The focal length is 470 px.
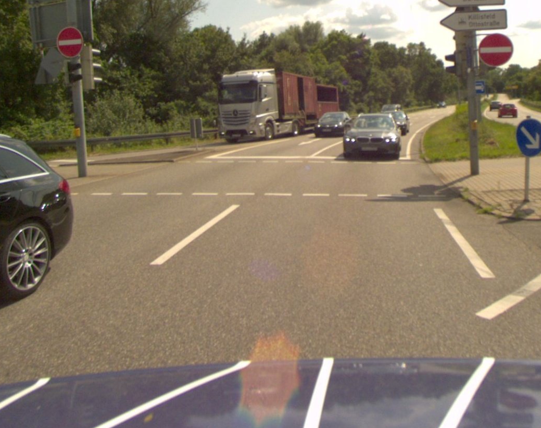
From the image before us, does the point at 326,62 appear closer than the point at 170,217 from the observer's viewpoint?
No

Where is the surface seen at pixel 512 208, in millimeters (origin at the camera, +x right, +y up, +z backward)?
(3874, 70, -7252)

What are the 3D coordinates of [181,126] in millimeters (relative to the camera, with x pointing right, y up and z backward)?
(-5737, 5895, -32057)

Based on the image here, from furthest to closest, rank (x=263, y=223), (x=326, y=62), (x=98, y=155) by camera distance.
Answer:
(x=326, y=62), (x=98, y=155), (x=263, y=223)

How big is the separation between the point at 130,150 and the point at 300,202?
1696 centimetres

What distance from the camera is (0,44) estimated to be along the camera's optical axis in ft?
84.2

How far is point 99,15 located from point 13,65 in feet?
48.6

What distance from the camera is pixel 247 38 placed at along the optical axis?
4715cm

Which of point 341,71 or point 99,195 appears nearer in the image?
point 99,195

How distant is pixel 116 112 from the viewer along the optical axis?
31809 mm

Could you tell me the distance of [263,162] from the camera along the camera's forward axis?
1508 cm

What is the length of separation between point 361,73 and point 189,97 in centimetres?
4160

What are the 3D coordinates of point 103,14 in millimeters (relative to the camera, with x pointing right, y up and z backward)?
(-13573, 16397, -38546)

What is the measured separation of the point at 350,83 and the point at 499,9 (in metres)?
60.6

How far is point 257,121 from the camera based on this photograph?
24433 mm

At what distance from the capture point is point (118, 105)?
31.3 m

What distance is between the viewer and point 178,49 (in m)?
42.3

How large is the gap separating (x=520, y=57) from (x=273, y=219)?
6.57 metres

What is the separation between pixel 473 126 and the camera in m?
19.2

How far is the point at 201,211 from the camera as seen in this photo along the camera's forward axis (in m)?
8.47

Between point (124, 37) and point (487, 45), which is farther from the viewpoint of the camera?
point (124, 37)

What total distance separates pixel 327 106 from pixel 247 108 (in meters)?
12.3

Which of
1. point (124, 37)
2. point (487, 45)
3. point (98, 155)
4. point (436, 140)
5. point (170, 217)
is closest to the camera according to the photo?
point (170, 217)
